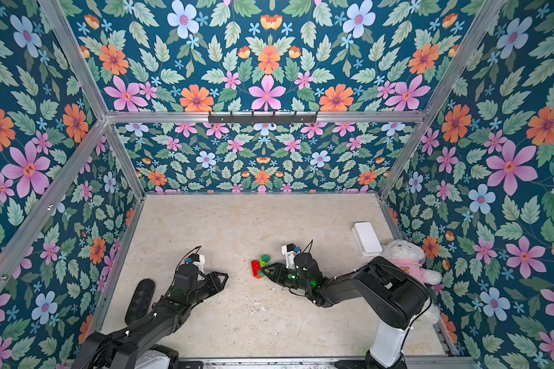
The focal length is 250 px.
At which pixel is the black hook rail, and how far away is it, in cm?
(252, 118), 94.5 cm
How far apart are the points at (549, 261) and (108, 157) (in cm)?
135.9
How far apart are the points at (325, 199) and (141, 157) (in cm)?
85.1
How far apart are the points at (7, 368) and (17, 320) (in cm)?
10.5
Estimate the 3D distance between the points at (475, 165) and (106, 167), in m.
1.27
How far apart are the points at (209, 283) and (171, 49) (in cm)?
73.0
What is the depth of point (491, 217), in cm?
72.3
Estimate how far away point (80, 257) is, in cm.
86.0
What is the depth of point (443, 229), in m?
0.90
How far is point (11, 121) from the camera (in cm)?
60.7
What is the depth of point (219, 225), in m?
1.11
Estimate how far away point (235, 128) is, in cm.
100.2
